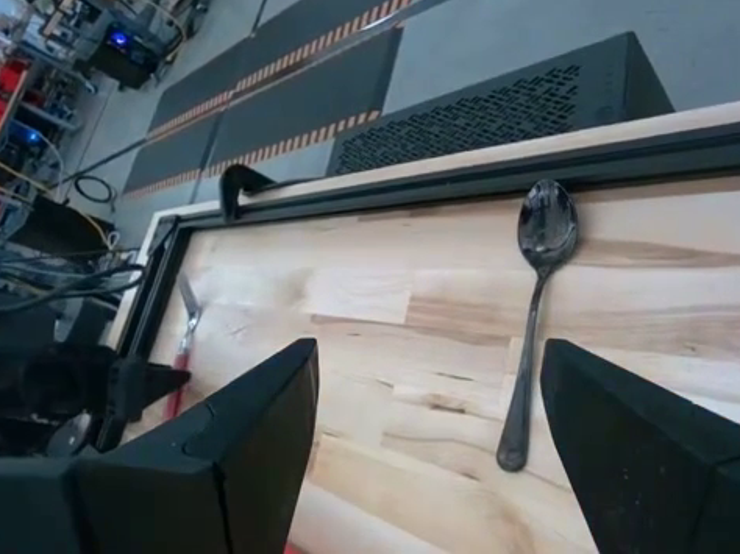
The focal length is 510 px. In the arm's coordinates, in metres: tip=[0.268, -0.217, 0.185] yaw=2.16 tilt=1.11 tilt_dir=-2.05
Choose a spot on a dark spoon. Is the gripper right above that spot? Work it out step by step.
Dark spoon: at (536, 297)
Spot straight below the gripper: (701, 475)
Error right in the picture ≈ -0.058 m
Error up in the picture ≈ 0.108 m
Picture right, in the arm's axes = (cos(yaw), sin(yaw)) = (cos(2.16), sin(2.16)) = (-0.556, 0.831)
Picture up, in the arm's axes = (-sin(yaw), cos(yaw)) = (-0.831, -0.556)
Move = error right × picture right + error up × picture up = -0.058 × (-0.556, 0.831) + 0.108 × (-0.831, -0.556) = (-0.057, -0.108) m
New position = tip + move = (0.268, -0.217) + (-0.057, -0.108) = (0.211, -0.325) m
Length of the move = √((-0.057)² + (-0.108)²) = 0.122 m
Lined up (within 0.02 m)? 0.122 ≥ 0.02, so no
